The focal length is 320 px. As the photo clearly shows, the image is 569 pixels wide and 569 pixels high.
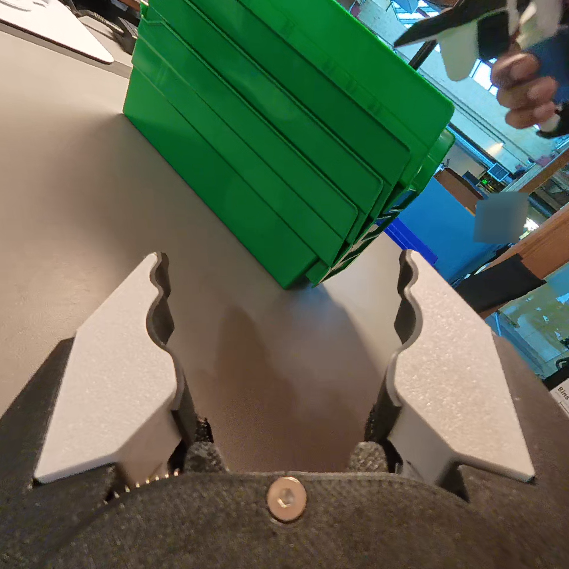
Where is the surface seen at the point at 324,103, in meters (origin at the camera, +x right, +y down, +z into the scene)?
(0.029, -0.133, 0.236)

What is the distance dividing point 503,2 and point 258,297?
0.321 m

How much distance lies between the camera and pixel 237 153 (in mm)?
282

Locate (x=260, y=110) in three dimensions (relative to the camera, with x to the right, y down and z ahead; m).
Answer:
(-0.020, -0.142, 0.262)

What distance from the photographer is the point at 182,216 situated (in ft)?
0.925

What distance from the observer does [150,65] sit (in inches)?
11.92

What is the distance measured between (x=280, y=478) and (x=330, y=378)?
0.207m

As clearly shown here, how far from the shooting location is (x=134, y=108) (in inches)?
13.01

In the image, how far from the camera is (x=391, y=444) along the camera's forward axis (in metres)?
0.075

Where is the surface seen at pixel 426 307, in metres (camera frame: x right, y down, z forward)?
(0.042, 0.007, 0.096)

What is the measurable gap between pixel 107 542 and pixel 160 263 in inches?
3.40

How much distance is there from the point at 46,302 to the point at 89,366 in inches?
4.24

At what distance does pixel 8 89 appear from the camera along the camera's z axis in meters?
0.254

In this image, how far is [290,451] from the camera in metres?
0.186

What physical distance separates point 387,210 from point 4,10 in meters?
0.444

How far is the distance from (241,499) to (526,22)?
0.360 meters

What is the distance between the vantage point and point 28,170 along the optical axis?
21.0cm

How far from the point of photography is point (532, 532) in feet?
0.164

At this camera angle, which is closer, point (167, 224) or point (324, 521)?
point (324, 521)
